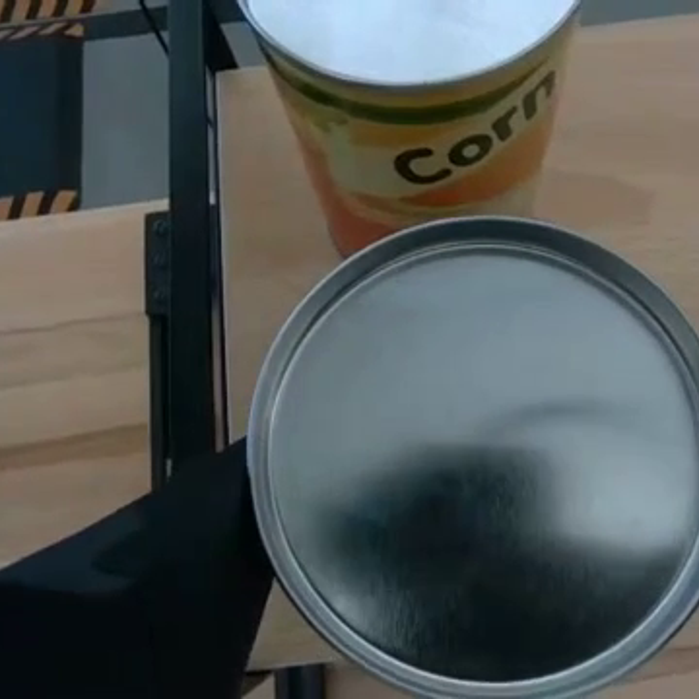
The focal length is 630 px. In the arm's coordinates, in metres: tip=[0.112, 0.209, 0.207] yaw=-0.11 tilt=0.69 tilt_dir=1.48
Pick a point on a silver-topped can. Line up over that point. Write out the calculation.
Silver-topped can: at (490, 451)
Going straight down, the gripper lands at: (489, 465)
Error right in the picture ≈ -0.002 m
Error up in the picture ≈ -0.002 m
Picture right, in the arm's axes = (cos(yaw), sin(yaw)) = (cos(-0.11), sin(-0.11)) = (0.994, -0.110)
Picture up, in the arm's axes = (-sin(yaw), cos(yaw)) = (0.110, 0.994)
Move = error right × picture right + error up × picture up = -0.002 × (0.994, -0.110) + (-0.002) × (0.110, 0.994) = (-0.002, -0.002) m
Goal = tip + move = (0.112, 0.209) + (-0.002, -0.002) = (0.110, 0.207) m
Length of the move = √((-0.002)² + (-0.002)²) = 0.003 m
Lined up before moving (within 0.02 m)? 0.003 < 0.02, so yes
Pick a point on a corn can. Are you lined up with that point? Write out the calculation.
Corn can: at (410, 98)
Going straight down, the gripper lands at: (489, 465)
Error right in the picture ≈ -0.013 m
Error up in the picture ≈ 0.056 m
Picture right, in the arm's axes = (cos(yaw), sin(yaw)) = (cos(-0.11), sin(-0.11)) = (0.994, -0.110)
Picture up, in the arm's axes = (-sin(yaw), cos(yaw)) = (0.110, 0.994)
Move = error right × picture right + error up × picture up = -0.013 × (0.994, -0.110) + 0.056 × (0.110, 0.994) = (-0.007, 0.057) m
Goal = tip + move = (0.112, 0.209) + (-0.007, 0.057) = (0.105, 0.266) m
Length of the move = √((-0.007)² + 0.057²) = 0.057 m
Lined up (within 0.02 m)? 0.057 ≥ 0.02, so no
